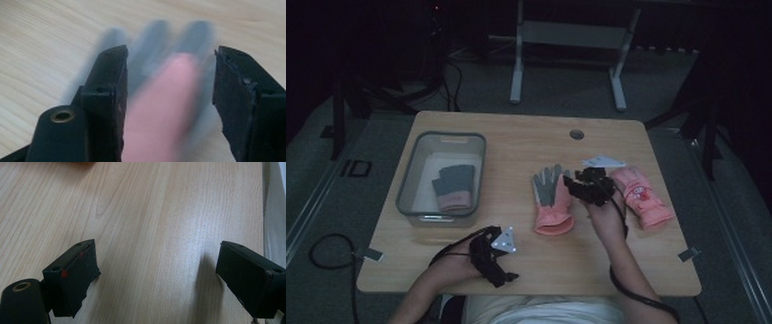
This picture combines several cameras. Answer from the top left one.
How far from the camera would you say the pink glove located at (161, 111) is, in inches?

Depth: 6.7 inches.

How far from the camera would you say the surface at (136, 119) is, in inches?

Depth: 6.7 inches.

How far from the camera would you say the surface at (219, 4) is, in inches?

Depth: 11.0 inches.

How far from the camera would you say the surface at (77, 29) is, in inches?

Depth: 10.6 inches.

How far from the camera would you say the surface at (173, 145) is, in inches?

Depth: 6.5 inches.

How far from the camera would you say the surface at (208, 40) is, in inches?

Depth: 10.0 inches.

